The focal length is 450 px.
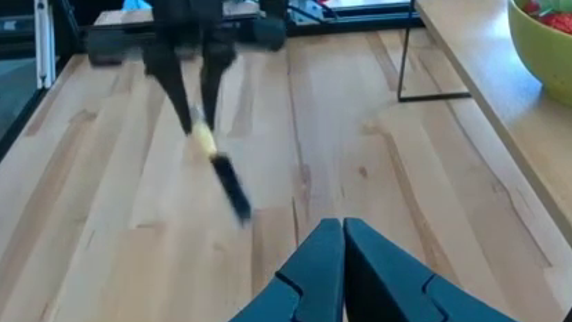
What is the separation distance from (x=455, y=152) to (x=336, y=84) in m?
0.211

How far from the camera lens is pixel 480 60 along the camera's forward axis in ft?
1.323

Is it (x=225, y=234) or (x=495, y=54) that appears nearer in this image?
(x=495, y=54)

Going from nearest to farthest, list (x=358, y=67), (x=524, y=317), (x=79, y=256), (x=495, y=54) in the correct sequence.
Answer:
(x=524, y=317) < (x=495, y=54) < (x=79, y=256) < (x=358, y=67)

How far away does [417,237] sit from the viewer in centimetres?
43.6

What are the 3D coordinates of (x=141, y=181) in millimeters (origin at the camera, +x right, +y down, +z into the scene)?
(-166, 24, 525)

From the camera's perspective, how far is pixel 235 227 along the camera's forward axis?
462 millimetres

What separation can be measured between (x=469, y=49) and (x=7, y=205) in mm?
516

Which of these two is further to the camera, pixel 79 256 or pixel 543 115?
pixel 79 256

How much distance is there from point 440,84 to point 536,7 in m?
0.322

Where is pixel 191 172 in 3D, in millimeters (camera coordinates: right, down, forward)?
(-110, 13, 532)

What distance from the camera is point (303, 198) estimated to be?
0.487m

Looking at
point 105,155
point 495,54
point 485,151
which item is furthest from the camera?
point 105,155

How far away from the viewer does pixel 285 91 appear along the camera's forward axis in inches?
25.87

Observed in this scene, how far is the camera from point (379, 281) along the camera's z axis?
7.4 cm

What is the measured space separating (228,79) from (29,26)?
37.4 cm

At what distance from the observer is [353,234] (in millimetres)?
95

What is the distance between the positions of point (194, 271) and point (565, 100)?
34.5cm

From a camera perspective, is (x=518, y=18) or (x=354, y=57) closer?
(x=518, y=18)

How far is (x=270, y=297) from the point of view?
0.067m

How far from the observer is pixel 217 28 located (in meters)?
0.426

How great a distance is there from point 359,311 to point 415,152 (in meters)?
0.469

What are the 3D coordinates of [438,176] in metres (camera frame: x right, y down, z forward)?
(0.173, 0.017, 0.499)
